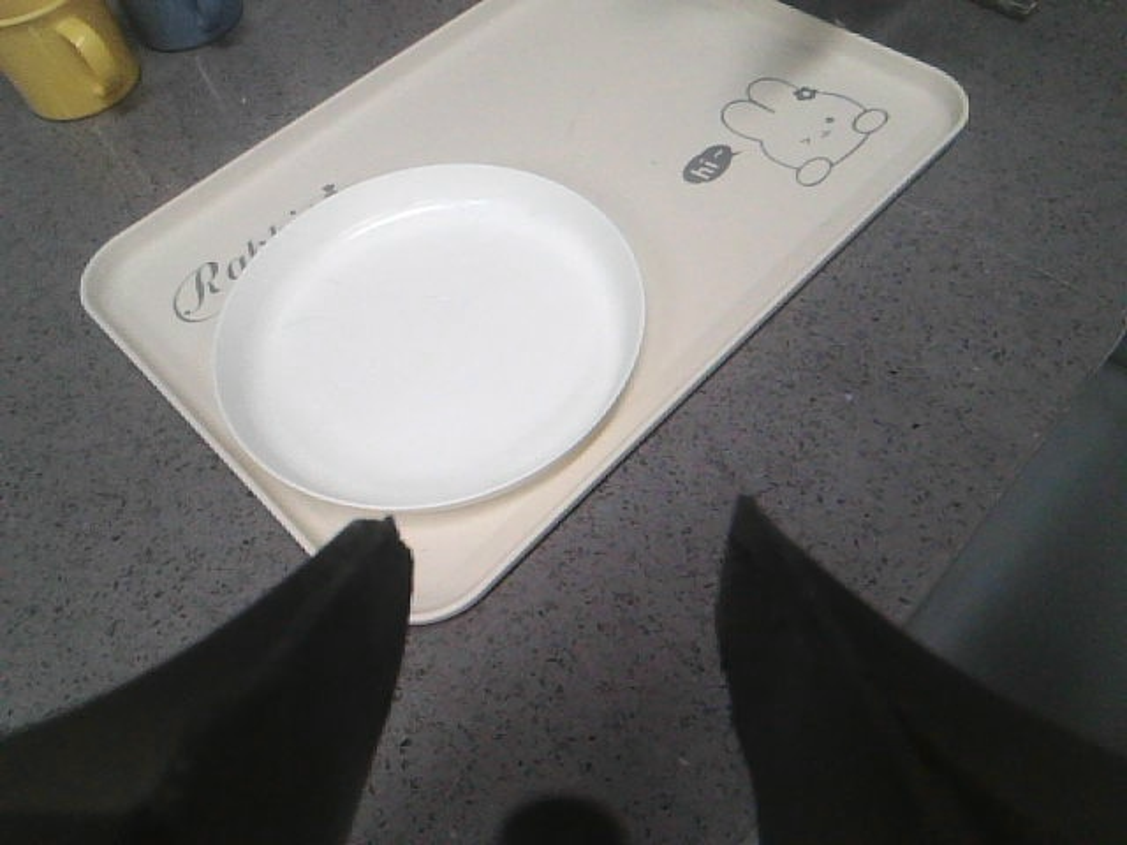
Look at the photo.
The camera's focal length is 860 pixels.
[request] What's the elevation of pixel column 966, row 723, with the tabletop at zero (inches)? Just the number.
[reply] 8.6
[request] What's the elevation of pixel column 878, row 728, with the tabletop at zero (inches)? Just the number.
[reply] 8.5
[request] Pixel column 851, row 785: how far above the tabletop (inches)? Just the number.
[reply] 8.2
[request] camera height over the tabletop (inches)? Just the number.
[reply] 11.8
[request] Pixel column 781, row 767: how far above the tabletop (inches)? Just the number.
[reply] 7.6
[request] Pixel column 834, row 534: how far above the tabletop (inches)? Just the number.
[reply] 0.0
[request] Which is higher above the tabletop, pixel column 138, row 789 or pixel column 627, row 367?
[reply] pixel column 138, row 789
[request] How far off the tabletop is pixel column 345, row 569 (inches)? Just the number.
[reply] 8.2
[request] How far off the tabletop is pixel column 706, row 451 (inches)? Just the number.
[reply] 0.0
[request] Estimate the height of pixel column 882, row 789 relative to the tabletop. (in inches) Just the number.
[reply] 8.5
